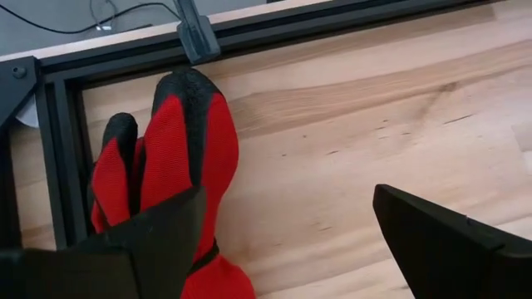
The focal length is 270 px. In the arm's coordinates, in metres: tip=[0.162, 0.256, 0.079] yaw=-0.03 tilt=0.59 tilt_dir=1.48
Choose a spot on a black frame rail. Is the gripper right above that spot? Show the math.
Black frame rail: pixel (75, 71)
Going straight down, the gripper lands at: (277, 206)
Gap right in the image ≈ -0.144 m
Gap up in the image ≈ 0.092 m
Image right, in the arm's axes = (cos(yaw), sin(yaw)) = (cos(-0.03), sin(-0.03)) = (1.000, -0.030)
Image up, in the arm's axes = (-sin(yaw), cos(yaw)) = (0.030, 1.000)
Move = gap right * image right + gap up * image up = -0.144 * (1.000, -0.030) + 0.092 * (0.030, 1.000) = (-0.141, 0.096) m
New position = tip + move = (0.162, 0.256) + (-0.141, 0.096) = (0.021, 0.352) m
Length of the move = sqrt((-0.141)^2 + 0.096^2) = 0.171 m
Lined up (within 0.02 m)? 0.171 >= 0.02, so no
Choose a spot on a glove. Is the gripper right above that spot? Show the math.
Glove: pixel (184, 157)
Going straight down, the gripper lands at: (277, 206)
Gap right in the image ≈ -0.050 m
Gap up in the image ≈ 0.021 m
Image right, in the arm's axes = (cos(yaw), sin(yaw)) = (cos(-0.03), sin(-0.03)) = (1.000, -0.030)
Image up, in the arm's axes = (-sin(yaw), cos(yaw)) = (0.030, 1.000)
Move = gap right * image right + gap up * image up = -0.050 * (1.000, -0.030) + 0.021 * (0.030, 1.000) = (-0.049, 0.023) m
New position = tip + move = (0.162, 0.256) + (-0.049, 0.023) = (0.113, 0.279) m
Length of the move = sqrt((-0.049)^2 + 0.023^2) = 0.054 m
Lined up (within 0.02 m)? 0.054 >= 0.02, so no
